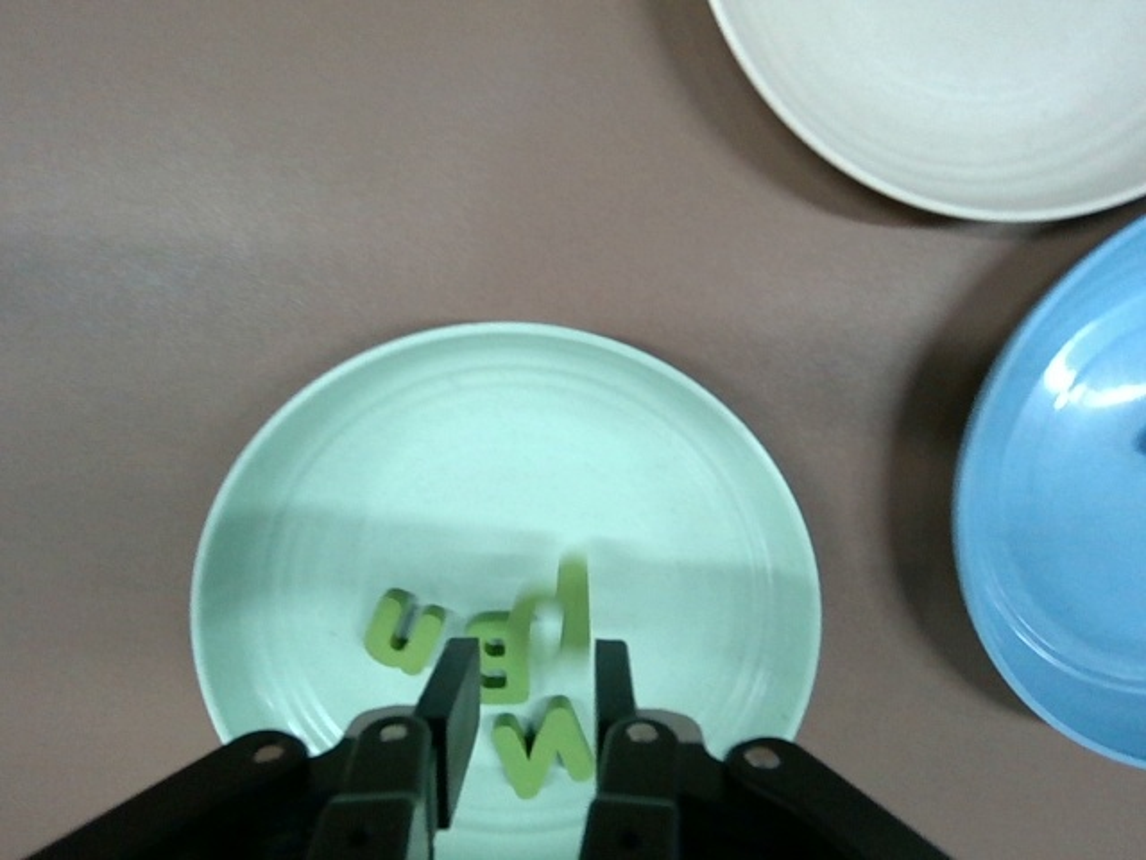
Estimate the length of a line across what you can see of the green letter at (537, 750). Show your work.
Real span ≈ 3.0 cm
Opposite edges: (502, 763), (583, 734)
Span in pixels = √((583 - 502)² + (763 - 734)²) = 86 px
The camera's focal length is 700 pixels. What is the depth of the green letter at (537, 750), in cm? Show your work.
Distance from the camera = focal length × real span / span in pixels = 700 × 3.0 / 86 = 24.4 cm
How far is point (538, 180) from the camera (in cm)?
22.0
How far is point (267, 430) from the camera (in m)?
0.202
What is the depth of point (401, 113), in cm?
21.5
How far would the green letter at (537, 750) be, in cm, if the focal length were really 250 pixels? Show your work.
Distance from the camera = focal length × real span / span in pixels = 250 × 3.0 / 86 = 8.7 cm
